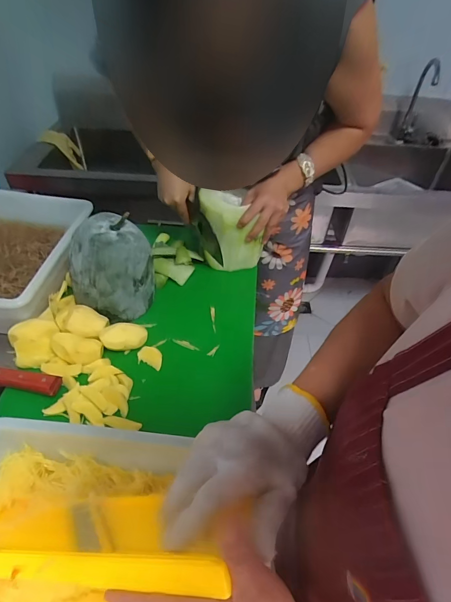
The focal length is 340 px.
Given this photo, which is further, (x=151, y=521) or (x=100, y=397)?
(x=100, y=397)

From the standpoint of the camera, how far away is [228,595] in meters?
0.183

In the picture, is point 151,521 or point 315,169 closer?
point 151,521

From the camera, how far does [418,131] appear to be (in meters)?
1.621

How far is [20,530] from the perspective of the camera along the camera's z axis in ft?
1.018

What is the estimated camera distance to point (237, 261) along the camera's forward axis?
0.788 meters

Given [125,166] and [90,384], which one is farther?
[125,166]

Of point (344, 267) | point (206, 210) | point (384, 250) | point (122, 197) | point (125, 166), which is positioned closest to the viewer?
point (206, 210)

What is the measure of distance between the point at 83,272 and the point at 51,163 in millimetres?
1138

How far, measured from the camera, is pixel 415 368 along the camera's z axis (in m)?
0.213

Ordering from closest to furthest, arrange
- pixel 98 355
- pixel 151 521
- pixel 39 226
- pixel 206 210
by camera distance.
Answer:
pixel 151 521 → pixel 98 355 → pixel 206 210 → pixel 39 226

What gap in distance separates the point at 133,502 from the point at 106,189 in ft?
3.887

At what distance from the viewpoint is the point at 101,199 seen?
1341mm

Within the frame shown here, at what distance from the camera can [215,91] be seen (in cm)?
57.7

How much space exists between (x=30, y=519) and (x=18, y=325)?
0.357m

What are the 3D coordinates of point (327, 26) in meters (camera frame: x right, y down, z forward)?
(0.139, -0.363, 0.535)

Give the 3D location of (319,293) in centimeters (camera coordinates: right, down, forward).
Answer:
(59.0, -0.8, 216.6)

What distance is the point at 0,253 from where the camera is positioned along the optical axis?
761mm

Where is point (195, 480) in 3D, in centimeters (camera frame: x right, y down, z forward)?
(-2.4, 14.2, 24.2)

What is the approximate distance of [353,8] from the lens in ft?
1.737

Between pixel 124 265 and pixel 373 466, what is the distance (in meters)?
0.525

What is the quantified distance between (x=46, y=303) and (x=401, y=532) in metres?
0.701

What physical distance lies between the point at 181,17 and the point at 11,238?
0.627 m
